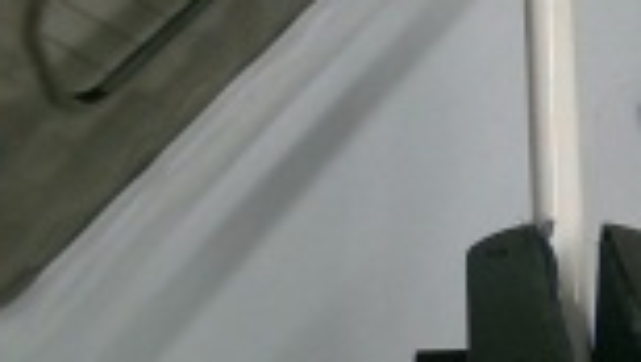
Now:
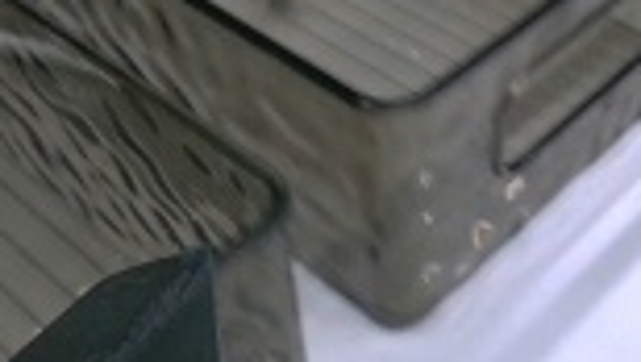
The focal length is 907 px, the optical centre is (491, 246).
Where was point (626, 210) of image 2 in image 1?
[298, 119]
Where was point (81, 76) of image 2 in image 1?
out of view
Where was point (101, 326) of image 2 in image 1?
on the gripper
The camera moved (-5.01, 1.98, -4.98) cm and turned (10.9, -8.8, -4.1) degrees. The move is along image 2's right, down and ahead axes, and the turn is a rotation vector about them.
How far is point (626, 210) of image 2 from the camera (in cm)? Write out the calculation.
Match in image 1: (298, 119)
Lens distortion: small
Corrected for the turn = (298, 119) rotated by (-10.9, 8.8, 4.1) degrees = (445, 285)
Shift in x = 445 − 626 = -181 px
Pixels from centre = 445 − 491 = -46 px
Depth = (focal length × move right − pixels from centre × move ahead) / shift = (907 × (-5.01) − (-46) × (-4.98)) / (-181) = (-4544.07 − 229.08) / (-181) = -4773.15 / (-181) = 26.4 cm
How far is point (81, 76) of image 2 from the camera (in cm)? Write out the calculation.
Match in image 1: out of view, so can't triangulate
Depth ≈ 19.2 cm
